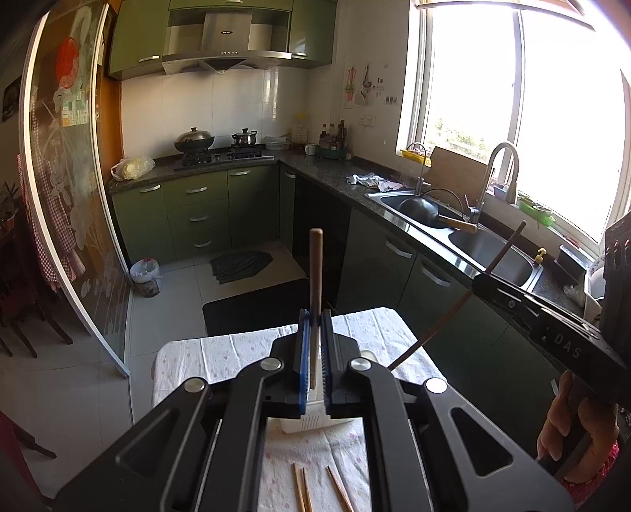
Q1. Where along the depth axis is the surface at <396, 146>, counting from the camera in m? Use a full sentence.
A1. The camera is separated from the surface at <396, 146> by 1.39 meters.

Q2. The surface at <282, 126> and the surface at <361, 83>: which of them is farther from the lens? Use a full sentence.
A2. Between the surface at <282, 126> and the surface at <361, 83>, the object deeper in the scene is the surface at <282, 126>.

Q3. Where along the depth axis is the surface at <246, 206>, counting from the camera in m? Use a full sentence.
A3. The surface at <246, 206> sits 1.77 meters from the camera.

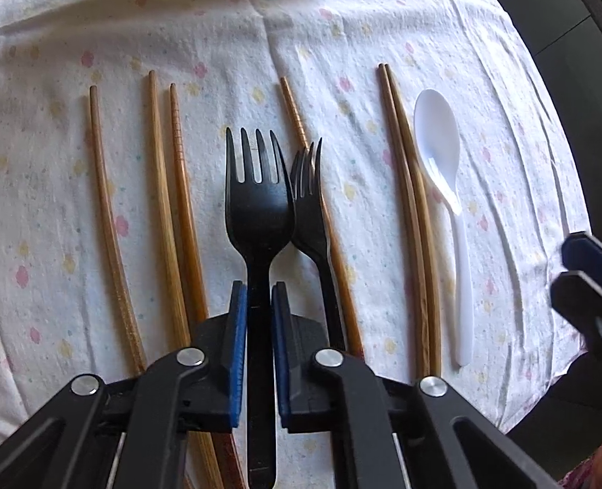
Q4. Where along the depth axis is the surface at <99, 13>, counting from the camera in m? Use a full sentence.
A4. The camera is separated from the surface at <99, 13> by 0.14 meters.

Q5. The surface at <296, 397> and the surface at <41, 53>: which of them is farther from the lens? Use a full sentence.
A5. Between the surface at <296, 397> and the surface at <41, 53>, the object deeper in the scene is the surface at <41, 53>.

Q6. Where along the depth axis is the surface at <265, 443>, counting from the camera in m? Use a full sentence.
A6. The surface at <265, 443> sits 0.09 meters from the camera.

